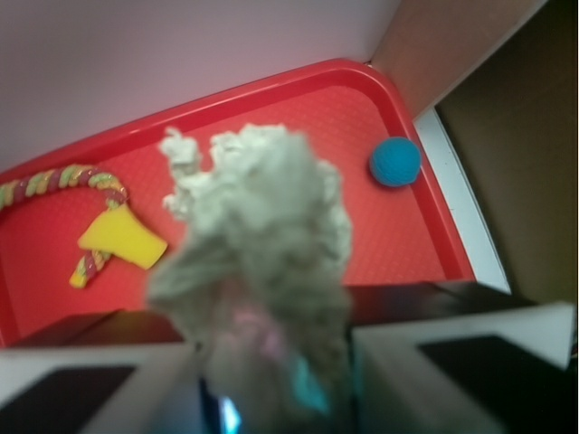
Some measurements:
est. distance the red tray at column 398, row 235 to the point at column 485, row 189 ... 3.9 inches
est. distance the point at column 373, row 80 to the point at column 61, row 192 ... 11.8 inches
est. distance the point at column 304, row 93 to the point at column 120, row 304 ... 9.7 inches
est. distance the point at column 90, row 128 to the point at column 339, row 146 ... 8.4 inches
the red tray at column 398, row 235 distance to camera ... 10.3 inches
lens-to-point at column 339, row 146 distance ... 10.6 inches
